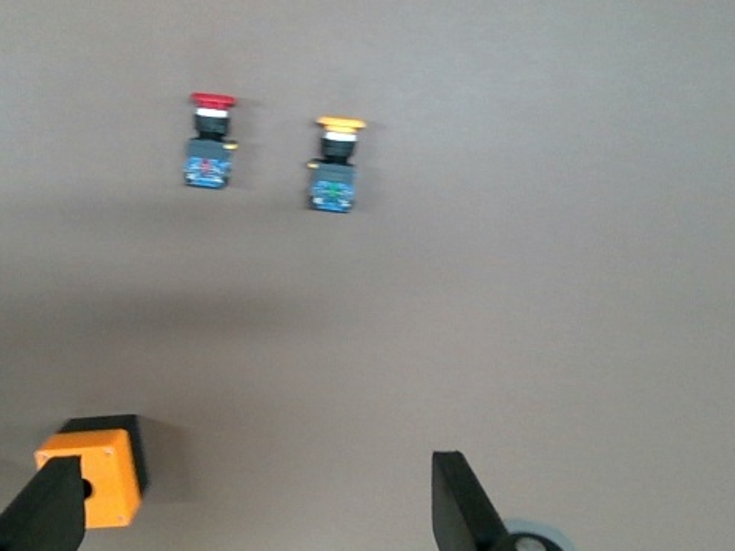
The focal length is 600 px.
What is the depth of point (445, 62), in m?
0.49
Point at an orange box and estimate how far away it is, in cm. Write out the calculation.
Position in the image: (114, 498)
Edge pixels: (84, 432), (92, 527)
Size in the image = √((92 - 84)² + (527 - 432)²) = 95 px
Real size ≈ 8.3 cm
Distance = focal length · real size / size in the image = 600 · 8.3 / 95 = 52.4 cm
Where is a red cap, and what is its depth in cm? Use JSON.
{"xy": [212, 100], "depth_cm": 48.4}
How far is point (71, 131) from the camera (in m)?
0.53
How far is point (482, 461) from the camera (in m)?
0.55
